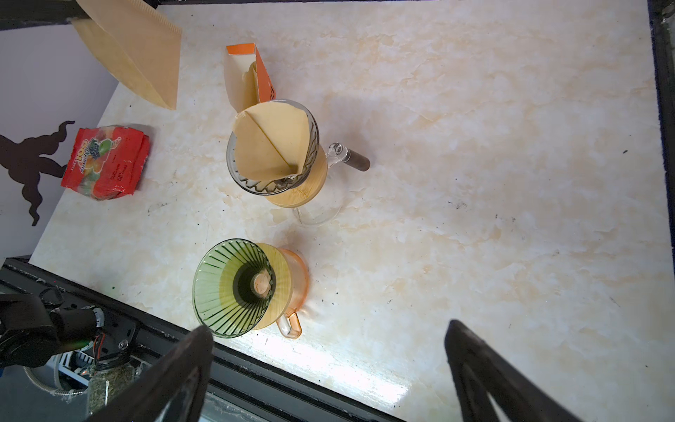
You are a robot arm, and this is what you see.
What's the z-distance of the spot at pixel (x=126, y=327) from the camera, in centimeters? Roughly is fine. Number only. 42
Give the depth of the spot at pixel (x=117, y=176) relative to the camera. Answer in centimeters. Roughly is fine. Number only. 47
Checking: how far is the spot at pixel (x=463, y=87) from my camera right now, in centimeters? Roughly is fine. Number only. 43
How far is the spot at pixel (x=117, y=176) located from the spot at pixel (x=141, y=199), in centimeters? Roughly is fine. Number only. 6
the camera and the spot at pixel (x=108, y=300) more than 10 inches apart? Yes.
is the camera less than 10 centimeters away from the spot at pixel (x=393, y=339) No.
